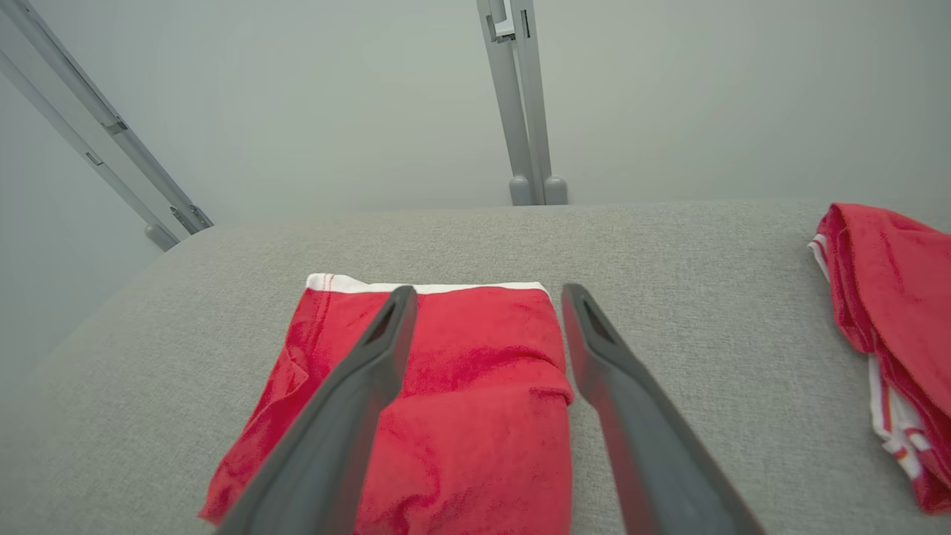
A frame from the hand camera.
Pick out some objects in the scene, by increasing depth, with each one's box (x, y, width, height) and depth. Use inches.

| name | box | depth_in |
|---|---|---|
| red cloth | [199, 276, 374, 258] | 6.9 |
| gray metal pole | [511, 0, 41, 204] | 21.1 |
| gray metal pole | [476, 0, 68, 206] | 28.5 |

